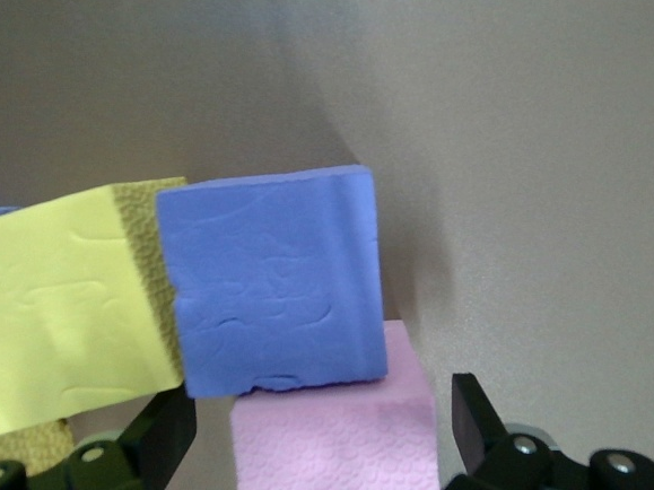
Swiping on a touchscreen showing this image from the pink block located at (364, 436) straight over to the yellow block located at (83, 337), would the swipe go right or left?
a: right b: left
b: left
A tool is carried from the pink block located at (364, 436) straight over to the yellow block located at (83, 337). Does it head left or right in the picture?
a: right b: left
b: left
